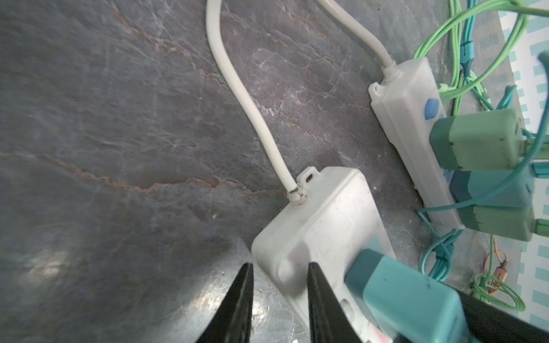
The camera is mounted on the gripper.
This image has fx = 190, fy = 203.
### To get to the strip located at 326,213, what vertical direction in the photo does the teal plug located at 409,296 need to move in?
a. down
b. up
b. up

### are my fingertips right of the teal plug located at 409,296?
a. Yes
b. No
b. No

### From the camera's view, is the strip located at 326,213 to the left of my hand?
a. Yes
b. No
b. No

